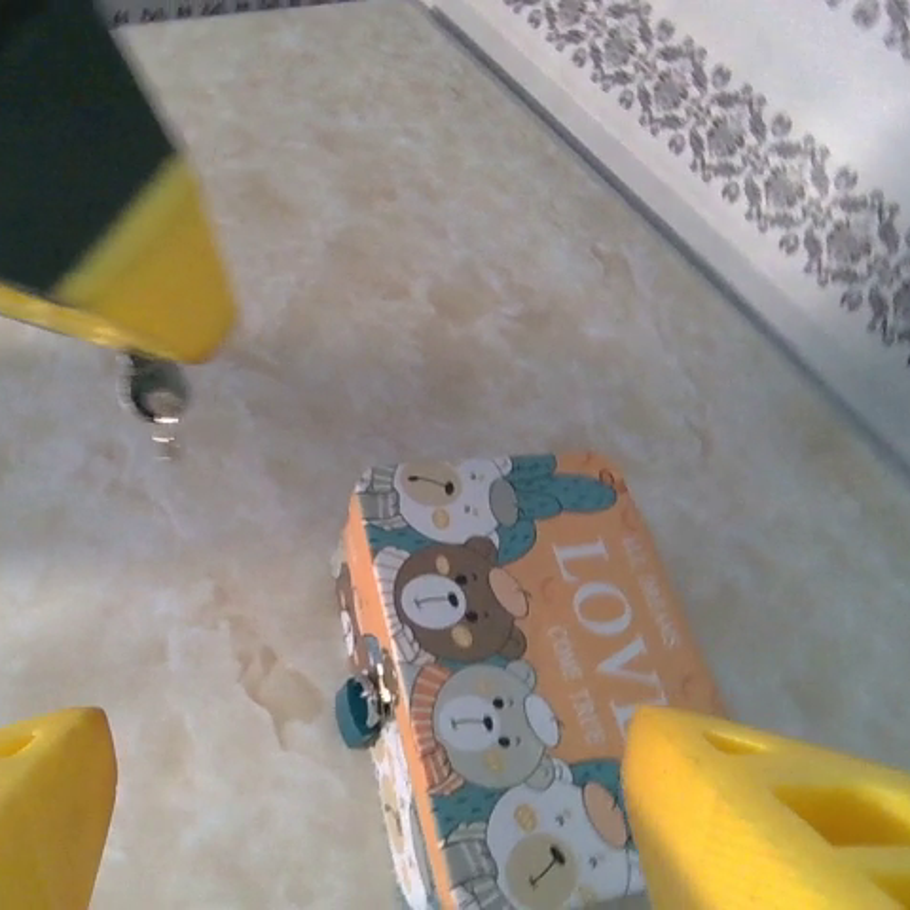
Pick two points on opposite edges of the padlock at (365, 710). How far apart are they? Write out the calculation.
Actual size: about 2.6 cm
Edge pixels: (353, 677), (376, 738)
Apparent size = sqrt((376 - 353)^2 + (738 - 677)^2) = 65 px
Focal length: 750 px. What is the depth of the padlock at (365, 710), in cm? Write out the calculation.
Distance from the camera = focal length * actual size / apparent size = 750 * 2.6 / 65 = 30.0 cm
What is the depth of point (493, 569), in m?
0.30
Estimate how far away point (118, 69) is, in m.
0.13
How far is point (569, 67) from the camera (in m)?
0.64
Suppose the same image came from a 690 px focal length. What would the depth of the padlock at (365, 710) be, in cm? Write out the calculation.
Distance from the camera = focal length * actual size / apparent size = 690 * 2.6 / 65 = 27.6 cm
